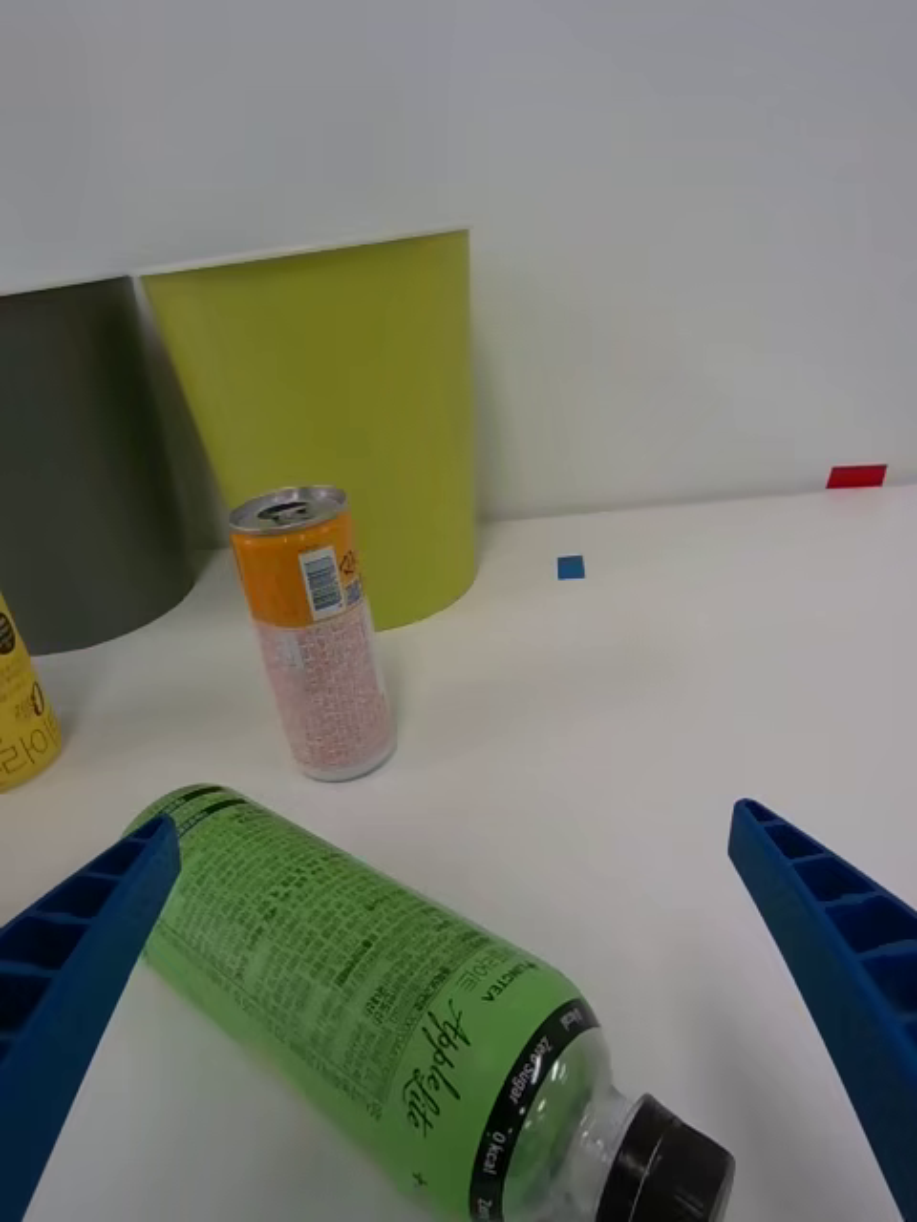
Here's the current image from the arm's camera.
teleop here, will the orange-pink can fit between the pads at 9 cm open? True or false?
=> true
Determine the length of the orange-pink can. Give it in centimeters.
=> 13.8
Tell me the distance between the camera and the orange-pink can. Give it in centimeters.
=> 31.9
